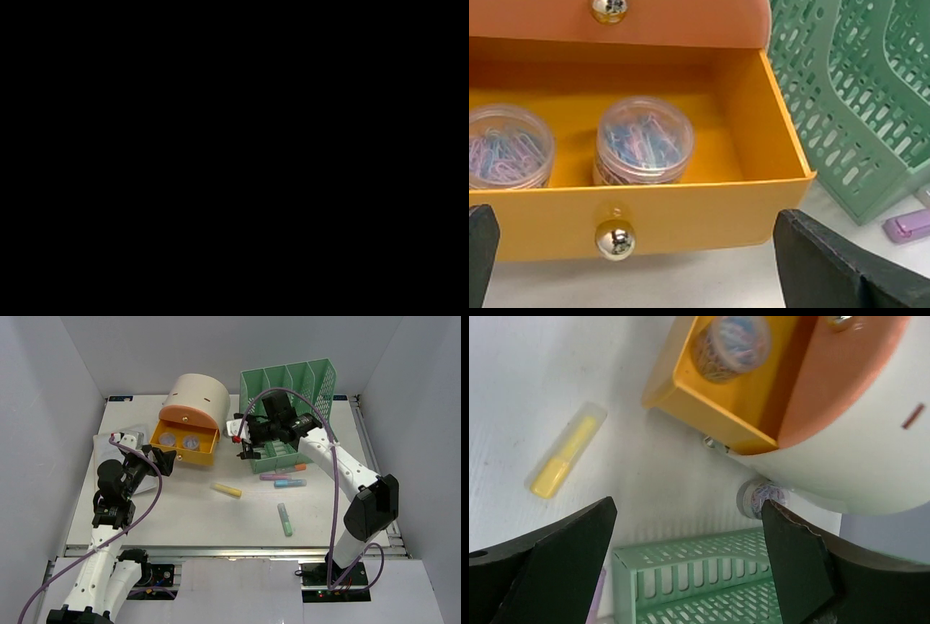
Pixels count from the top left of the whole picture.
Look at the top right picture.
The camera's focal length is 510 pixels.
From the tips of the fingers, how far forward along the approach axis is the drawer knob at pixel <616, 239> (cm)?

6.1 centimeters

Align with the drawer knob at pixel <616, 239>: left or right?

left

